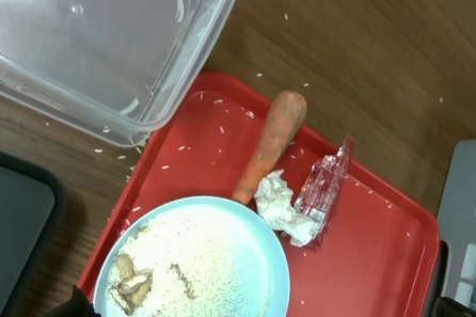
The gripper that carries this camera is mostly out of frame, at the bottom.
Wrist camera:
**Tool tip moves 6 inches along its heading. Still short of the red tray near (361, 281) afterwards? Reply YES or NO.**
YES.

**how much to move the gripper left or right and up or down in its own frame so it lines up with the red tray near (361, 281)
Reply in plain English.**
It's 4.7 inches right and 8.5 inches down.

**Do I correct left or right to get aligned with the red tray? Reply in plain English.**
Easy: right.

